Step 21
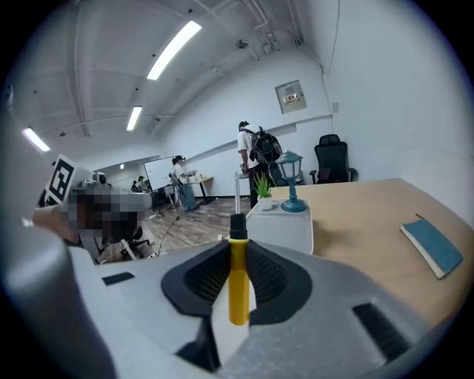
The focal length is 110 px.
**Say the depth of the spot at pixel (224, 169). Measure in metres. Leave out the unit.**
2.95

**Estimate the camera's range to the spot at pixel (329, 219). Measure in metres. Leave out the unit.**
0.34

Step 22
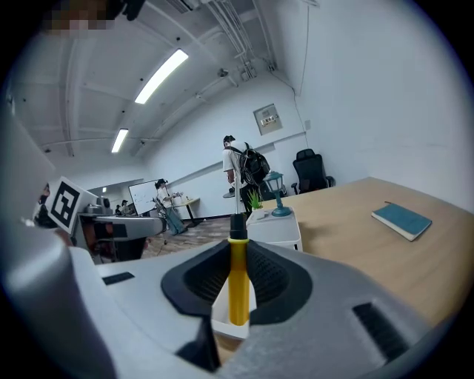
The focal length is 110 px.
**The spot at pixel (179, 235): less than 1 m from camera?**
nope

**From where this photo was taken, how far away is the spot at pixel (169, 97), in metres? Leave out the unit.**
2.01

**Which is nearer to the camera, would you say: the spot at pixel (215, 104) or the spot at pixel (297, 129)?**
spot at pixel (297, 129)

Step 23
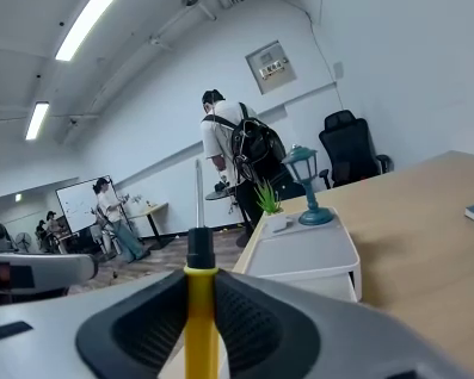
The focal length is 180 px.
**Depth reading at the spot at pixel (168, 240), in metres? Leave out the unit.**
3.19

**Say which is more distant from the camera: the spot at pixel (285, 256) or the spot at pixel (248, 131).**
spot at pixel (248, 131)

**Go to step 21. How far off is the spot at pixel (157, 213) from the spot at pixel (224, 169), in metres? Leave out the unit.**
2.74

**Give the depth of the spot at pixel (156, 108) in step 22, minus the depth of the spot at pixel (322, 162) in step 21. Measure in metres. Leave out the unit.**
0.65

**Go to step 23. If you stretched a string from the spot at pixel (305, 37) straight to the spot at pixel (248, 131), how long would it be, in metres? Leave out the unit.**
1.65

